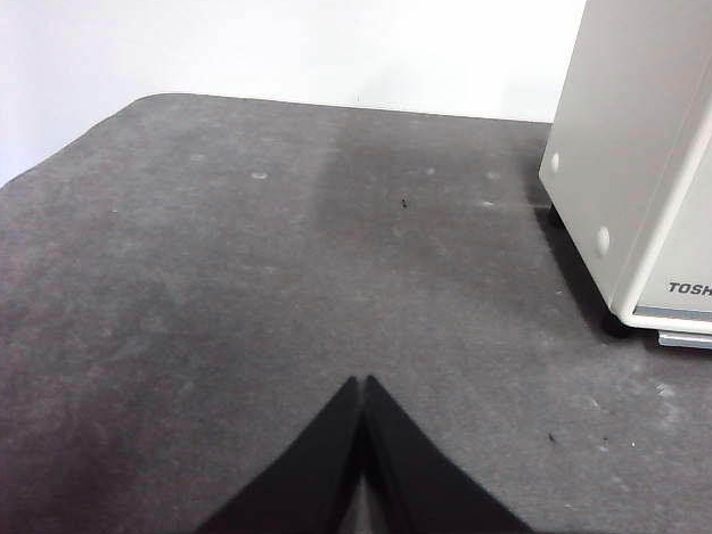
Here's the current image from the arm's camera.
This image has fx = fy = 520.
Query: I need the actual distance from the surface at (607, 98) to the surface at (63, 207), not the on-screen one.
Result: Roughly 42.4 centimeters
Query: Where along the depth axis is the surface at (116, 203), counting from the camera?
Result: Roughly 45.0 centimeters
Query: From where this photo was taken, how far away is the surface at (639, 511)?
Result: Roughly 23.2 centimeters
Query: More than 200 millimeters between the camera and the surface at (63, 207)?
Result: Yes
